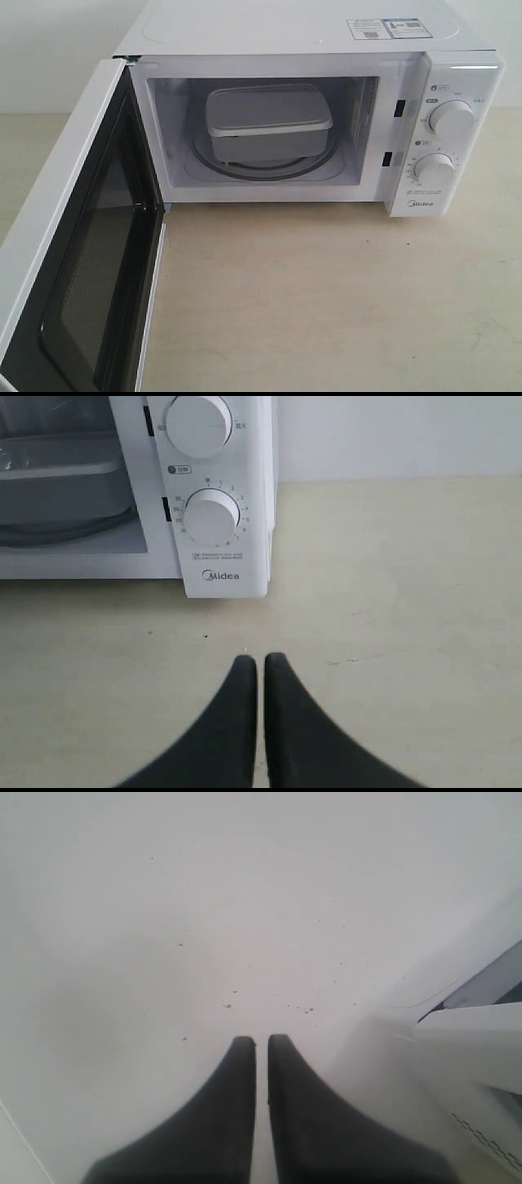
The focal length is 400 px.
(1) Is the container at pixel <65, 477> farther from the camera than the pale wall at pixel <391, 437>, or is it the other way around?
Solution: the pale wall
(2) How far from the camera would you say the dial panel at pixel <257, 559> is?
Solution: ~363 millimetres
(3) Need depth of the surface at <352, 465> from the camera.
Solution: ~604 millimetres
